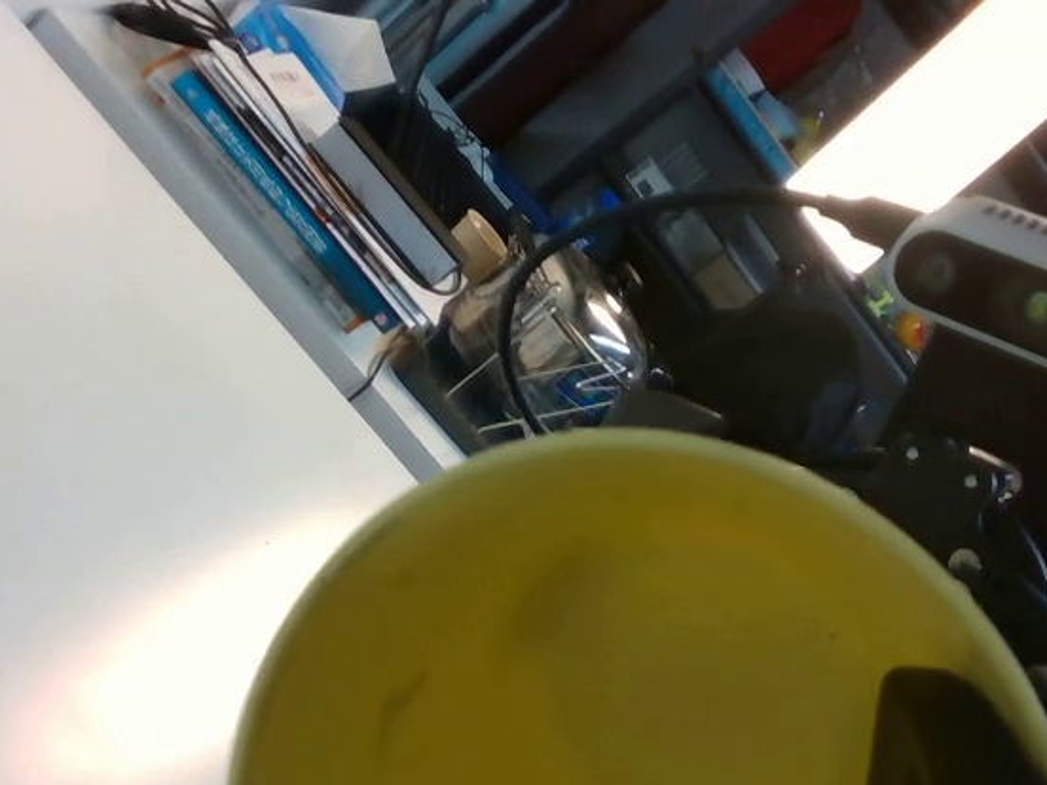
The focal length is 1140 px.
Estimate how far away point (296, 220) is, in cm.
93.6
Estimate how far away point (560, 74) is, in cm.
233.9
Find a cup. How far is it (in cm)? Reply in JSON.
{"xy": [579, 702], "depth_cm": 16.4}
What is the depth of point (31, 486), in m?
0.570
